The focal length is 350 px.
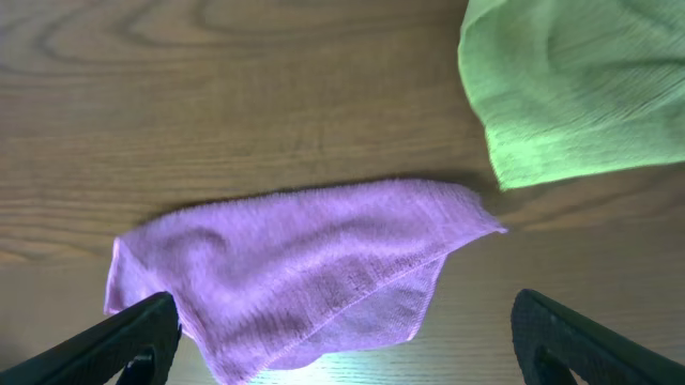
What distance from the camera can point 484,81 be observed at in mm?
298

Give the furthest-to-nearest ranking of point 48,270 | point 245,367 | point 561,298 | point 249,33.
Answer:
1. point 48,270
2. point 249,33
3. point 245,367
4. point 561,298

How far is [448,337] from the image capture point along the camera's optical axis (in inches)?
11.68

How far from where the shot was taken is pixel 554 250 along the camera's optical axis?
0.936 feet

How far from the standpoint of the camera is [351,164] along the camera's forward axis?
0.322 meters

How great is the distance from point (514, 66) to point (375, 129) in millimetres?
127

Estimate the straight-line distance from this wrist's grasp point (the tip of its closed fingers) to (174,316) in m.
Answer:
0.045

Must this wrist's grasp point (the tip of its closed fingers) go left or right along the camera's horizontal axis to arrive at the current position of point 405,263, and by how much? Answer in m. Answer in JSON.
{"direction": "right", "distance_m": 0.058}

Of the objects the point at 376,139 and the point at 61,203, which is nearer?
the point at 376,139

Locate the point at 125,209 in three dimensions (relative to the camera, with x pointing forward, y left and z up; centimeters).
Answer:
(36.4, 22.6, -1.9)

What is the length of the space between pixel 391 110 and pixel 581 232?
18.9cm

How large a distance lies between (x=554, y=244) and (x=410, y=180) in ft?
0.425

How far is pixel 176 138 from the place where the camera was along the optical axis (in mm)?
358

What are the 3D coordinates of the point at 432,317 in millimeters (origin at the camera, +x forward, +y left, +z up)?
(300, -81, -109)

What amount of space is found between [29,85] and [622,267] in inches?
24.59

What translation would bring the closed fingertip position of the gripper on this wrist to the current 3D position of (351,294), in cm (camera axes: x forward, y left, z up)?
(21.9, -1.1, -5.9)

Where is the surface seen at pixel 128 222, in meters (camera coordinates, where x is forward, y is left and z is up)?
(0.362, 0.221, -0.034)

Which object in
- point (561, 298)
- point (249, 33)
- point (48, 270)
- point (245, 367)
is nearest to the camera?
point (561, 298)

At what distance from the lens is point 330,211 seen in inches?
12.67

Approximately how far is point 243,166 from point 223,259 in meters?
0.093

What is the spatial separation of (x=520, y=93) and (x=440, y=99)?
0.065m

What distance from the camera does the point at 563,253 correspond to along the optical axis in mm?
284

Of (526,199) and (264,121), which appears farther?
(264,121)

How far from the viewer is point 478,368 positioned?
0.291 metres

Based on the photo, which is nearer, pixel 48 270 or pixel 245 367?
pixel 245 367

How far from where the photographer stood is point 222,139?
0.348m

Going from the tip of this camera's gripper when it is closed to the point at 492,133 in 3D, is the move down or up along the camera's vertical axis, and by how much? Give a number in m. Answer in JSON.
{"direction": "up", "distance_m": 0.081}
